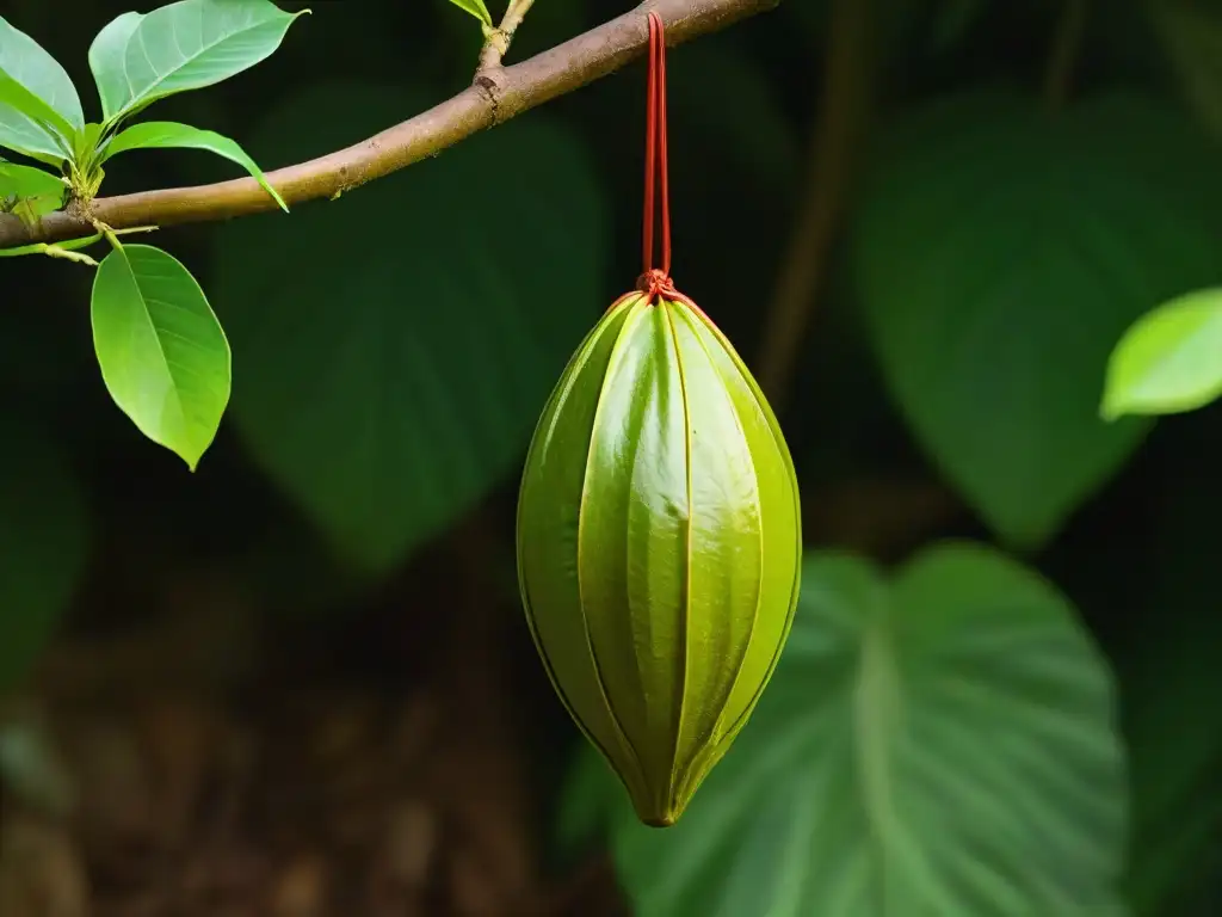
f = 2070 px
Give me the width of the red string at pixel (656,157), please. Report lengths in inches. approximately 0.2in
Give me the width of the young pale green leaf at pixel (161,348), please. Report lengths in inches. approximately 1.4in
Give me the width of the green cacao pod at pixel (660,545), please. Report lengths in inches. approximately 3.3in
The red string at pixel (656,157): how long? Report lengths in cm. approximately 8.7cm
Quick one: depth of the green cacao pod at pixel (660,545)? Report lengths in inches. approximately 23.7in
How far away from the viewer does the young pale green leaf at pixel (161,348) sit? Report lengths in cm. approximately 60.7cm
